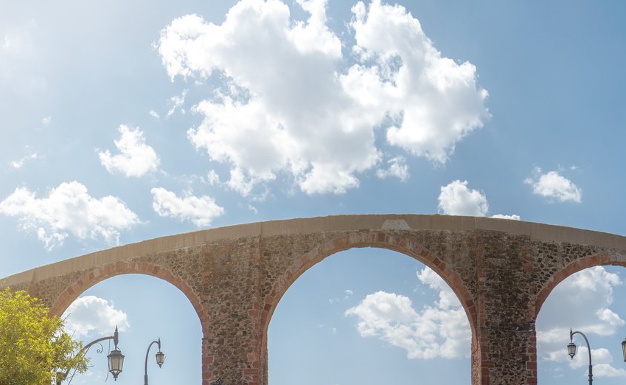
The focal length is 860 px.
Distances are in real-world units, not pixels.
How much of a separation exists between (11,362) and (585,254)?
22.1 metres

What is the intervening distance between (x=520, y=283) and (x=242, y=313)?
30.9 ft

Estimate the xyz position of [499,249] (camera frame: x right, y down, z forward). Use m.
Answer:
(6.25, 1.97, 29.87)

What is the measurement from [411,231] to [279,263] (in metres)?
4.58

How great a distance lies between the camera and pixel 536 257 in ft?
99.6

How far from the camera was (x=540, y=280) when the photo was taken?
30.2 metres

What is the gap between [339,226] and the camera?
1151 inches

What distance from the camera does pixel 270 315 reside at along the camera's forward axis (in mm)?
28627

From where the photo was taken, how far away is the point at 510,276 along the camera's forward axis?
29.7 metres

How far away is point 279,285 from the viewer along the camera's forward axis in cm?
2860

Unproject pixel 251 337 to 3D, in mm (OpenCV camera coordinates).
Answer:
(-2013, 4768, 28039)

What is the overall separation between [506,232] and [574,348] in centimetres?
459

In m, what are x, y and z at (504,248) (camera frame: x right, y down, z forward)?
(6.43, 1.93, 29.96)

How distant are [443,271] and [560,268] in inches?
165

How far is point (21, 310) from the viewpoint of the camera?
55.0ft

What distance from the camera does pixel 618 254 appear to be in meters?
32.1

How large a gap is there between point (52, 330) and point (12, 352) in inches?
98.9

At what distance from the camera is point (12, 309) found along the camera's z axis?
16.4 meters
